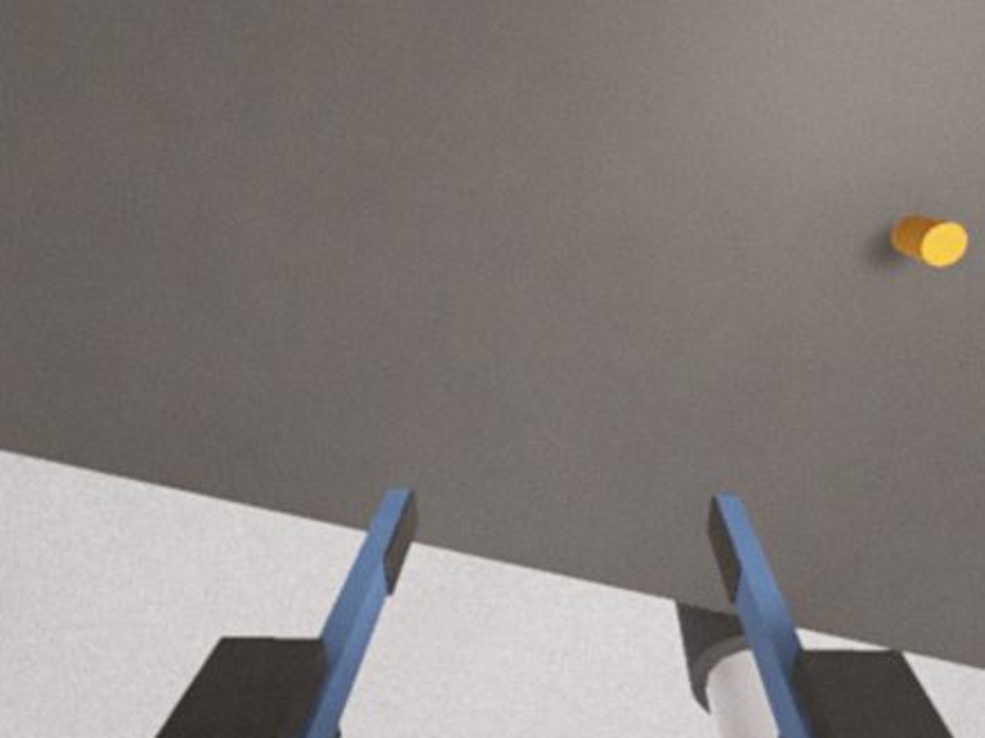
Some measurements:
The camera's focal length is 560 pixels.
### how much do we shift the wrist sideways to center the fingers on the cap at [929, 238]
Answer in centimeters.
19.0 cm right

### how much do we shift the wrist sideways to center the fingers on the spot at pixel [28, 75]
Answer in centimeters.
30.3 cm left

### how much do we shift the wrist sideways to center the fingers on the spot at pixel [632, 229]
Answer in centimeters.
3.8 cm right

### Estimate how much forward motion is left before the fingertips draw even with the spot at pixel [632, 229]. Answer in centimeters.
22.9 cm

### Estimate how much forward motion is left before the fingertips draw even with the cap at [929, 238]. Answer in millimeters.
194 mm

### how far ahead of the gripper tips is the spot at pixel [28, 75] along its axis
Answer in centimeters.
24.1 cm

